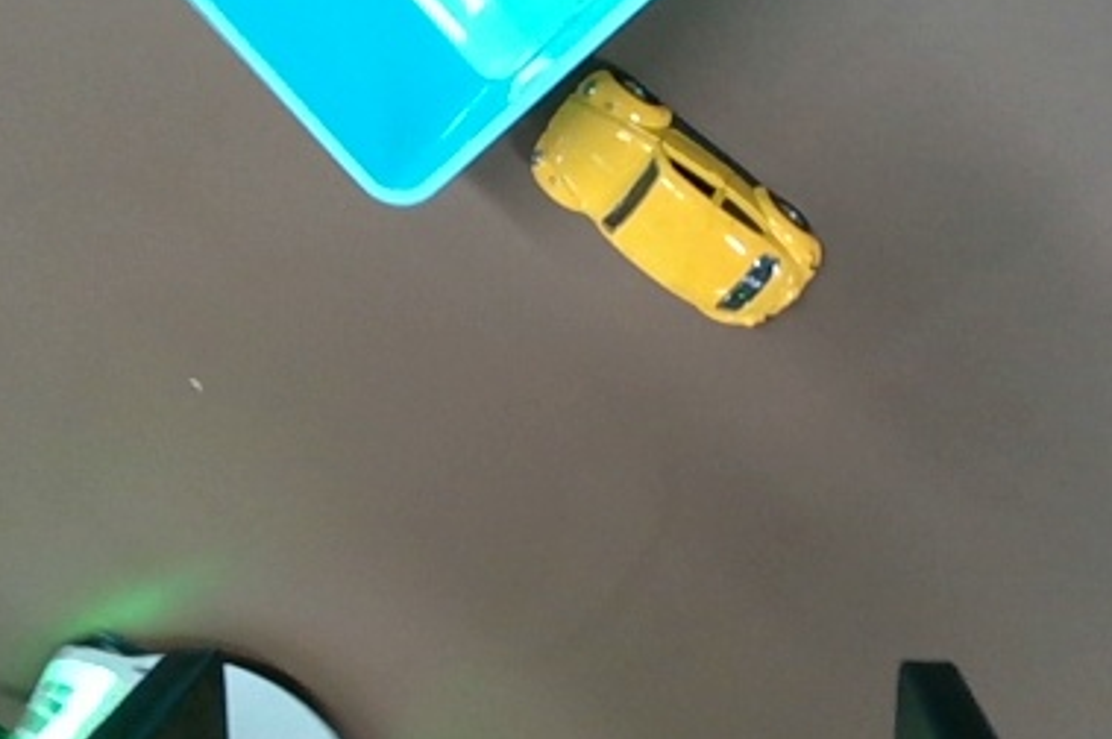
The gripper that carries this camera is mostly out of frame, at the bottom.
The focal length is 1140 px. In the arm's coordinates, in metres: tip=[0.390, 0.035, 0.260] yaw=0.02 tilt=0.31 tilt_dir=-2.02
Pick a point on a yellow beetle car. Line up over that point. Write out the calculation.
Yellow beetle car: pixel (726, 244)
Going straight down, the gripper lands at: (702, 231)
Gap right in the image ≈ 0.008 m
Gap up in the image ≈ -0.005 m
Image right, in the arm's axes = (cos(yaw), sin(yaw)) = (cos(0.02), sin(0.02)) = (1.000, 0.020)
Image up, in the arm's axes = (-sin(yaw), cos(yaw)) = (-0.020, 1.000)
Move = gap right * image right + gap up * image up = 0.008 * (1.000, 0.020) + (-0.005) * (-0.020, 1.000) = (0.008, -0.005) m
Target = tip + move = (0.390, 0.035) + (0.008, -0.005) = (0.398, 0.030) m
Distance to move = sqrt(0.008^2 + (-0.005)^2) = 0.009 m
Lined up to begin with (within 0.02 m)? 0.009 < 0.02, so yes
